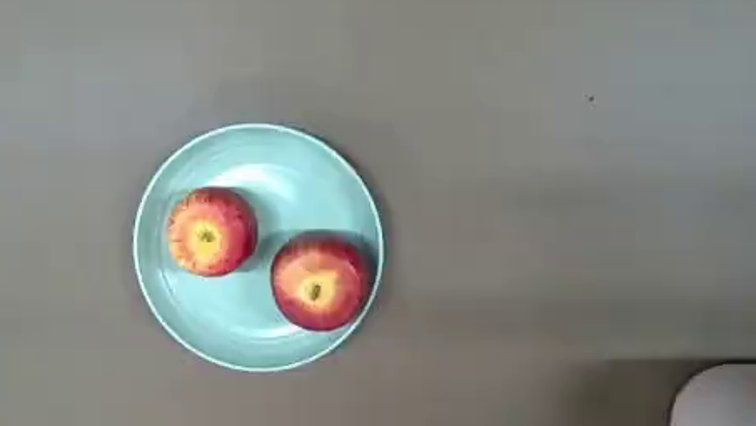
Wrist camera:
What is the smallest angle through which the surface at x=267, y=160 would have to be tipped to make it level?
11°
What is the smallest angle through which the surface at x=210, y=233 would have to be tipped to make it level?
3°
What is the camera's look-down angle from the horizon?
84°
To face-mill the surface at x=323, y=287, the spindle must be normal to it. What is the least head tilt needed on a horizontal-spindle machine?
87°
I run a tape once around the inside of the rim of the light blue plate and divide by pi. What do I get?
0.19m
